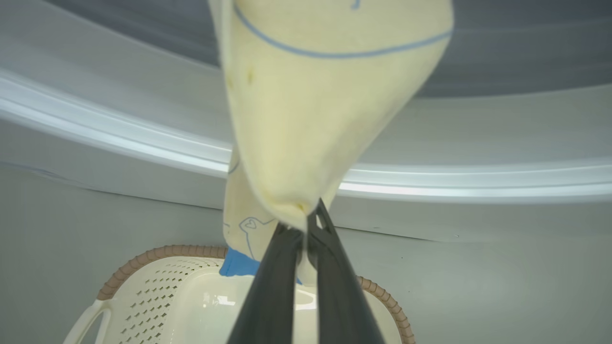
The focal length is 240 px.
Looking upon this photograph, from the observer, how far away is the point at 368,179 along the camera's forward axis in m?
0.154

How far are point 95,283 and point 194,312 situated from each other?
0.153m

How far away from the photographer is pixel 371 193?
0.155 meters

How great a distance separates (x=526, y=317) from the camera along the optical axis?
42.9cm

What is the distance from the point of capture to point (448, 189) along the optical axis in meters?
0.141

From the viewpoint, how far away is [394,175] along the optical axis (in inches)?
5.93

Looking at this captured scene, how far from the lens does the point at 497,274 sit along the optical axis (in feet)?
1.440

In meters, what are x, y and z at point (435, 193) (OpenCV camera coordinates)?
(0.081, 0.017, 0.144)

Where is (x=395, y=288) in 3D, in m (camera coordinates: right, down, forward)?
(0.152, 0.208, 0.391)

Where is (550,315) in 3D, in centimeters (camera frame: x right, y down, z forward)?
(50.3, 30.8, 44.2)

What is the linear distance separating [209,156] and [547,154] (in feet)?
0.613

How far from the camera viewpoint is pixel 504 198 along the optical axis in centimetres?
13.0

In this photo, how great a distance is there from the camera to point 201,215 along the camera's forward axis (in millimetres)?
341

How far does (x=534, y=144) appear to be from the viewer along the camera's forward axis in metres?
0.108
